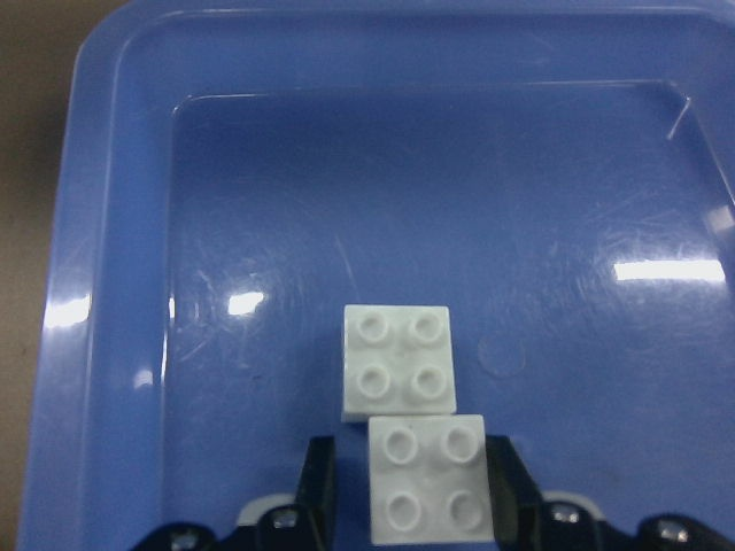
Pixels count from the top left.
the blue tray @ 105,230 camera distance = 16 cm
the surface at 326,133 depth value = 21 cm
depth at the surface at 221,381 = 17 cm
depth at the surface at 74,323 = 14 cm
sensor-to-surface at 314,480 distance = 13 cm
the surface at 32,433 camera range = 13 cm
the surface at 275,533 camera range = 11 cm
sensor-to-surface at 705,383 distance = 18 cm
